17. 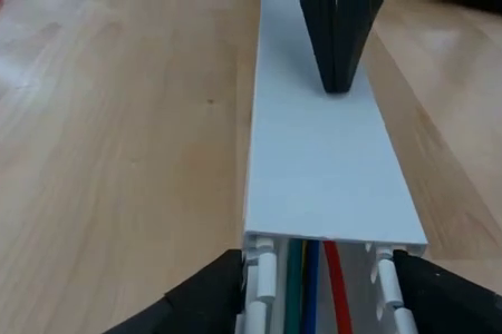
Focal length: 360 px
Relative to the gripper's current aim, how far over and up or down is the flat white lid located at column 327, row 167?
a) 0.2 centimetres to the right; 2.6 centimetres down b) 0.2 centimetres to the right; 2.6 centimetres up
b)

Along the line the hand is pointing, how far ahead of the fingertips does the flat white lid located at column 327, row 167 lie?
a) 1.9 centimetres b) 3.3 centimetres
a)

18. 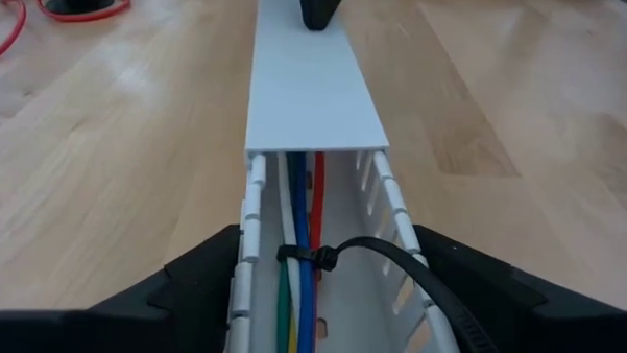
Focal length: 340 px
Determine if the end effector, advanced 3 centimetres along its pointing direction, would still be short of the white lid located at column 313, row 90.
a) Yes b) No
a)

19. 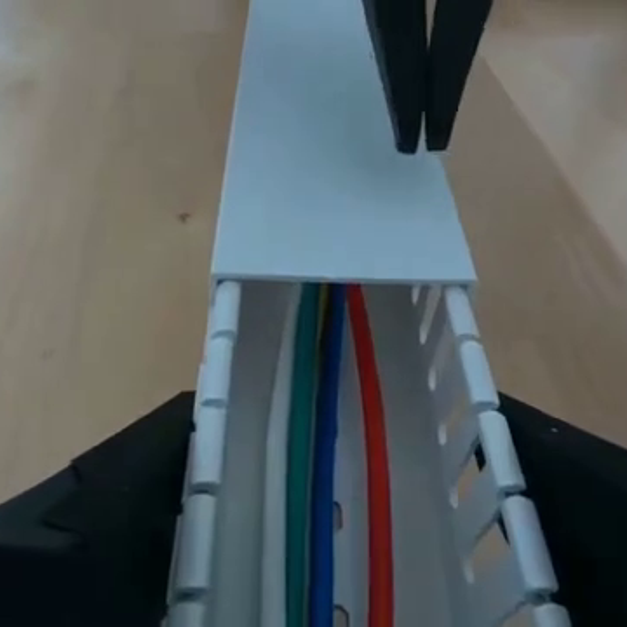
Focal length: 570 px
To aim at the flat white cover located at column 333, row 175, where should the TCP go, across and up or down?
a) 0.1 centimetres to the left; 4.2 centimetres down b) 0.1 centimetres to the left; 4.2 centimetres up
b)

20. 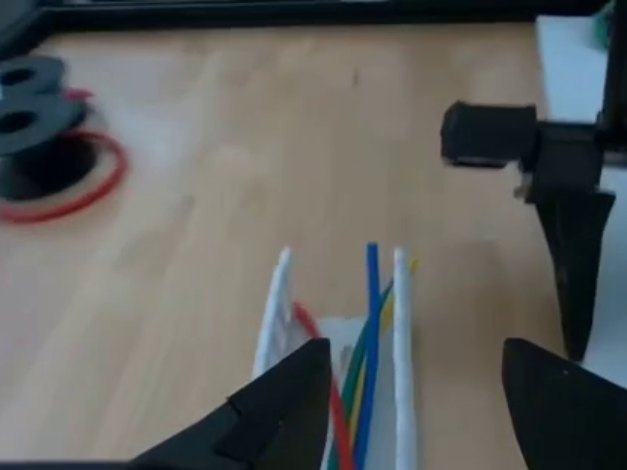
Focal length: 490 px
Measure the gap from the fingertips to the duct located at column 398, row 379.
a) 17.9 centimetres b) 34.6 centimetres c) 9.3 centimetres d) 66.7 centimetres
c)

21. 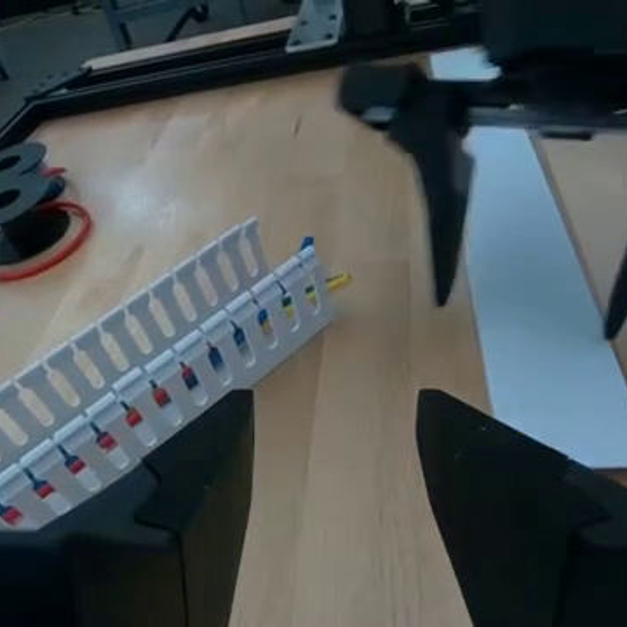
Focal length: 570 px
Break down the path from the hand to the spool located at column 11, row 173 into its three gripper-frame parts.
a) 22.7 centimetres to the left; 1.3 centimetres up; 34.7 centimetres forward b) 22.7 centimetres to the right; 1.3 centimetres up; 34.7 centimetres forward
a)

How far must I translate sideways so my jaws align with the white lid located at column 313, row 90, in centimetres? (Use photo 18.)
0.4 centimetres to the left

